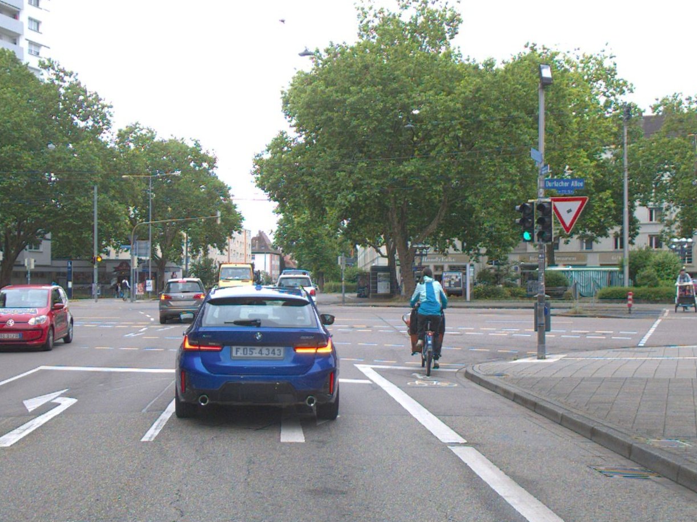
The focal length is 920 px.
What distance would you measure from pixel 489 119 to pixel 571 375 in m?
46.1

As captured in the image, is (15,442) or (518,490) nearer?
(518,490)

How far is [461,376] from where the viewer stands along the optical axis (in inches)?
624

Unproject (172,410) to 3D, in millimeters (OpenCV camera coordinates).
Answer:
(-2095, 1694, 10848)

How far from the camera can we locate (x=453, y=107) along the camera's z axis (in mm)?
58032

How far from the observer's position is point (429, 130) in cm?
6794

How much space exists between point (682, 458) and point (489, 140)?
52.2 meters

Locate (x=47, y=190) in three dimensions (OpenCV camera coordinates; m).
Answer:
(-26.02, -5.78, 78.37)

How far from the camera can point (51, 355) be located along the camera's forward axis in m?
19.9

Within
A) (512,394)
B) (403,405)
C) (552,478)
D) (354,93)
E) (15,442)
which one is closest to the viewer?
(552,478)

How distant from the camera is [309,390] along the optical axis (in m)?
9.27

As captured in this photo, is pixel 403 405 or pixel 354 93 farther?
pixel 354 93

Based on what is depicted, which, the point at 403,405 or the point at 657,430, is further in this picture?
the point at 403,405

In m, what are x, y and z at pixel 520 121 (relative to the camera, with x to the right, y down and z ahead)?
(11.04, -8.59, 60.18)

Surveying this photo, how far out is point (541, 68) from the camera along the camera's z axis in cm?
1956

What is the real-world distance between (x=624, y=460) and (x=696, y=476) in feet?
3.55

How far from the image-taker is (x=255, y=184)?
219 feet

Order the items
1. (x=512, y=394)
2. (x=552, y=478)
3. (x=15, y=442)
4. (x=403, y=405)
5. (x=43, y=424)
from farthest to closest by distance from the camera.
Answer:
(x=512, y=394)
(x=403, y=405)
(x=43, y=424)
(x=15, y=442)
(x=552, y=478)

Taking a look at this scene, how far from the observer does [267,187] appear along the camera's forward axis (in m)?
63.0

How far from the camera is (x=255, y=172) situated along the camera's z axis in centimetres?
6517

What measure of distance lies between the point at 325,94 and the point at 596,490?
2171 inches

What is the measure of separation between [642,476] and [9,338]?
16.6 m

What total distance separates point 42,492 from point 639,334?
2201 centimetres
